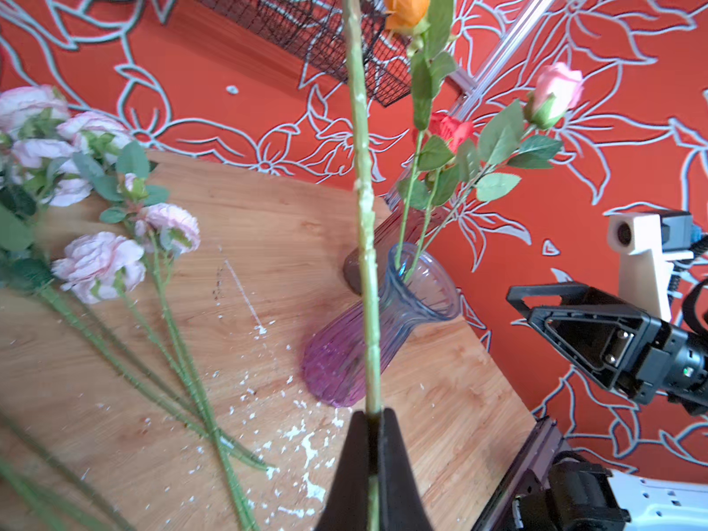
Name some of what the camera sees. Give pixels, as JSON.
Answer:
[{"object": "top-heavy pink peony stem", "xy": [362, 206]}]

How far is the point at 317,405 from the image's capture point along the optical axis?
41.0cm

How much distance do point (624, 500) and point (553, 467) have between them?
8.1 cm

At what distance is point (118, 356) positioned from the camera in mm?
325

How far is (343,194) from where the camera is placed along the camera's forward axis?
0.839 metres

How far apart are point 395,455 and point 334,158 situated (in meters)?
0.781

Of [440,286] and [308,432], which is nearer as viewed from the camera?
[440,286]

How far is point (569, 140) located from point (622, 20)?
0.248 meters

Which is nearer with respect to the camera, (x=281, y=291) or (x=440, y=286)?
(x=440, y=286)

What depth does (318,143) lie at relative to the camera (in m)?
0.727

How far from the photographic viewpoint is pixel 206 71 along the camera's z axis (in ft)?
1.670

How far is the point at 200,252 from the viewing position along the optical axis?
1.503 feet

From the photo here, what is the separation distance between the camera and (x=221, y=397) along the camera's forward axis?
13.90 inches

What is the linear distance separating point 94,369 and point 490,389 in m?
0.674

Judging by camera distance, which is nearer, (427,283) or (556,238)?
(427,283)

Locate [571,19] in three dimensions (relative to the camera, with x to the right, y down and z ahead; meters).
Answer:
(0.521, -0.552, 0.670)

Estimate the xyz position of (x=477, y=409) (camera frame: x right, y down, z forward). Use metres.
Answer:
(0.245, 0.266, 0.583)

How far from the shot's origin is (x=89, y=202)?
0.410 meters
